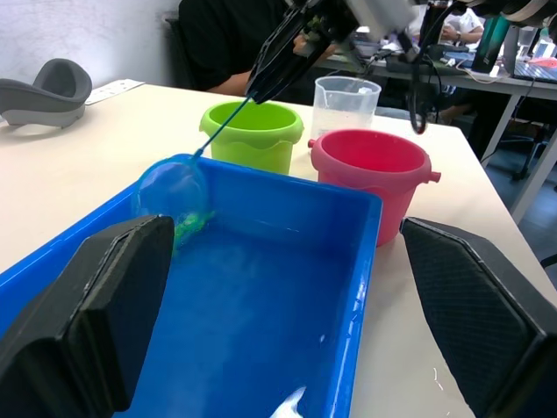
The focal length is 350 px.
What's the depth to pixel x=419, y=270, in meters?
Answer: 0.088
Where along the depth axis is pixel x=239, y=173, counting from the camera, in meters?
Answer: 0.289
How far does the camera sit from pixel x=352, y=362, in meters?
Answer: 0.140
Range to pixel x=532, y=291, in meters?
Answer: 0.061
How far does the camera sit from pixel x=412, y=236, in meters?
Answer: 0.091
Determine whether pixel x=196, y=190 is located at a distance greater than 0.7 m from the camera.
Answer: no
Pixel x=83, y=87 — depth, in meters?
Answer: 0.582
